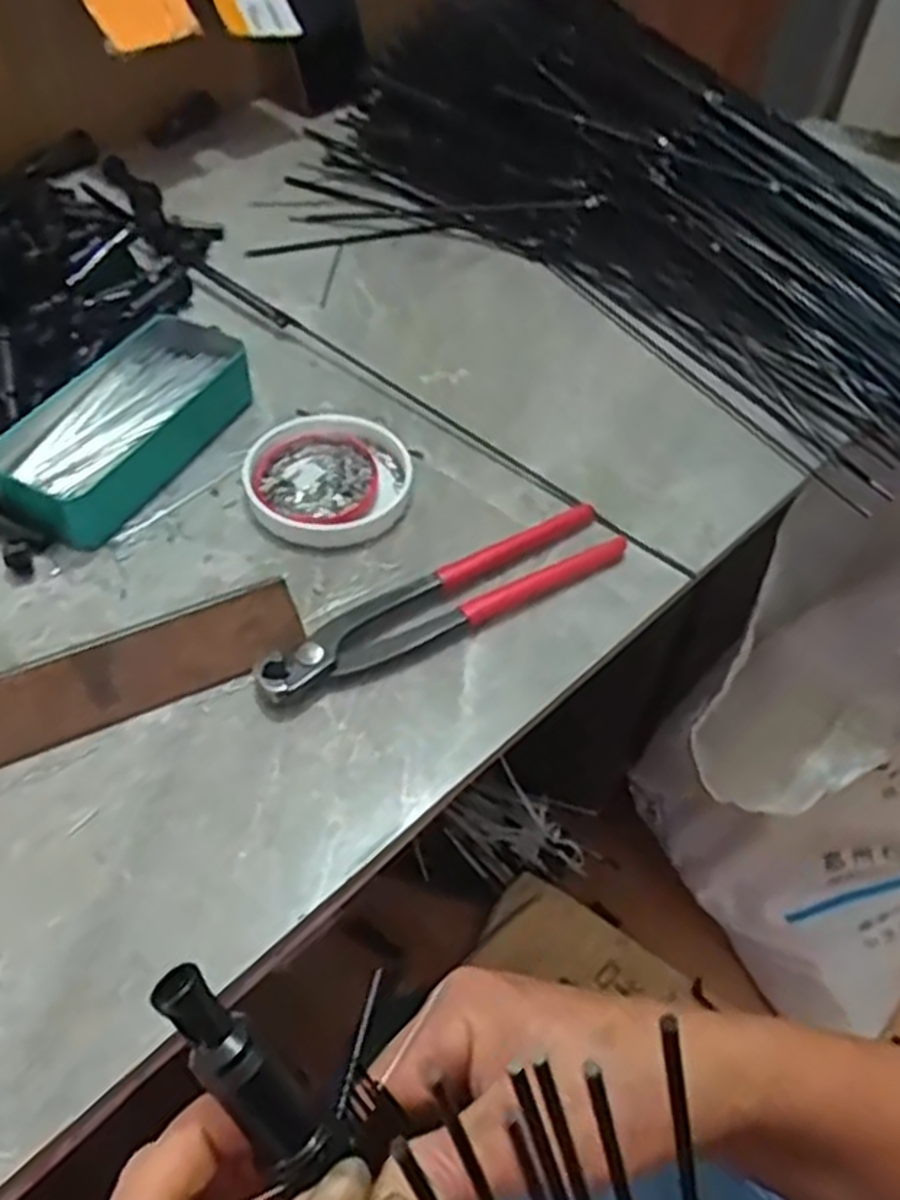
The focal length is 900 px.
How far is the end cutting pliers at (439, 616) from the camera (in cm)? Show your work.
Opposite edges: (264, 698), (622, 537)
Real size parallel to the image plane ≈ 19.2 cm
Apparent size = sqrt((622 - 264)^2 + (698 - 537)^2) = 393 px
Distance from the camera = focal length * real size / apparent size = 900 * 19.2 / 393 = 44.0 cm
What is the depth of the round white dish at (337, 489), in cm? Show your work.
Opposite edges: (241, 481), (413, 481)
Real size parallel to the image plane ≈ 9.4 cm
Apparent size = 413 - 241 = 172 px
Distance from the camera = focal length * real size / apparent size = 900 * 9.4 / 172 = 49.2 cm
